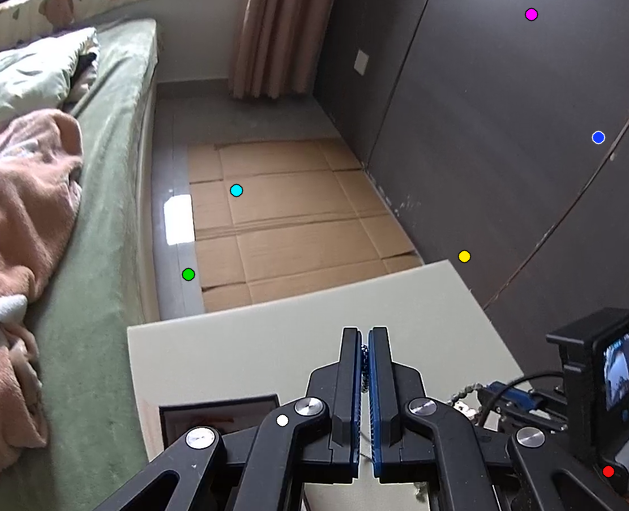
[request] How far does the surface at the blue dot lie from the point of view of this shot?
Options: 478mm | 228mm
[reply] 478mm
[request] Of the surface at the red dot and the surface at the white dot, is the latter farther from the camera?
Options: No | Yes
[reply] No
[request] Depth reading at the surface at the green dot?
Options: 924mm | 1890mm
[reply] 924mm
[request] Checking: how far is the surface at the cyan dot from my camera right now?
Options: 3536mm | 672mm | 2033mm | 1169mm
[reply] 1169mm
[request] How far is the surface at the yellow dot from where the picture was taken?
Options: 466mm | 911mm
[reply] 911mm
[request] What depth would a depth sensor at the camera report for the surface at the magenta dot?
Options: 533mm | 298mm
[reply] 533mm
